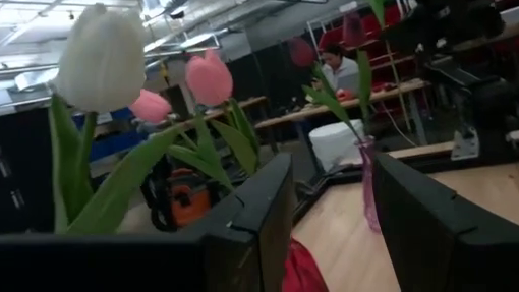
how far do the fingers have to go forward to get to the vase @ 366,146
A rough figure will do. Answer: 37cm
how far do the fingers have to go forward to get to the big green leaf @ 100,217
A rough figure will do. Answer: 2cm
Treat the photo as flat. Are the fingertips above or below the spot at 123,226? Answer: above
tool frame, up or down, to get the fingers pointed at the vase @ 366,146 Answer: down
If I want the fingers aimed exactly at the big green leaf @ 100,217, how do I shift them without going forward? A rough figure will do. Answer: left 10cm, down 4cm
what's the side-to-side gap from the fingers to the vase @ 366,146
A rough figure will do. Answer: right 8cm
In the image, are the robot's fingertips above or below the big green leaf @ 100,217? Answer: above
